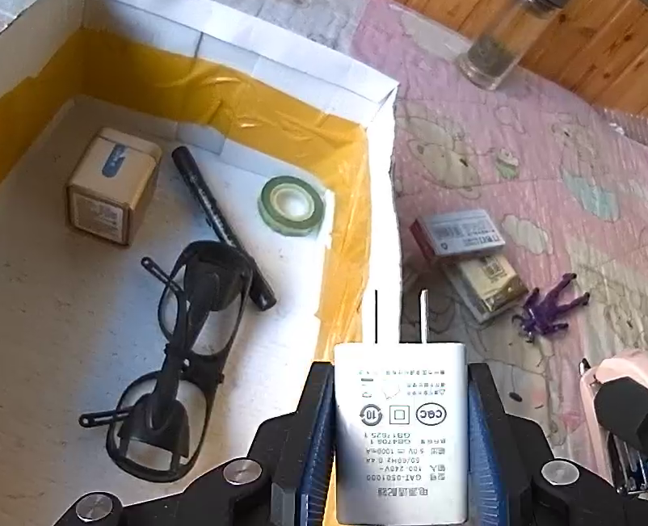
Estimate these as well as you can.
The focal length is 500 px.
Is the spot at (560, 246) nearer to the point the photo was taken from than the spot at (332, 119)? no
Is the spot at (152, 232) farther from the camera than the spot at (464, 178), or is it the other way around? the spot at (464, 178)
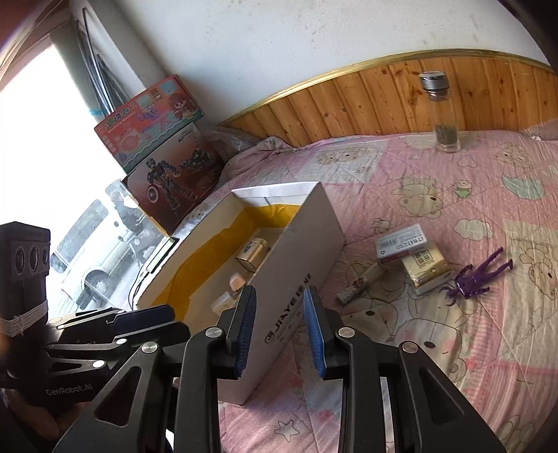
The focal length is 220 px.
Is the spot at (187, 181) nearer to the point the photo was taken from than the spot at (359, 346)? no
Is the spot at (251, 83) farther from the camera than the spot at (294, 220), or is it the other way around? the spot at (251, 83)
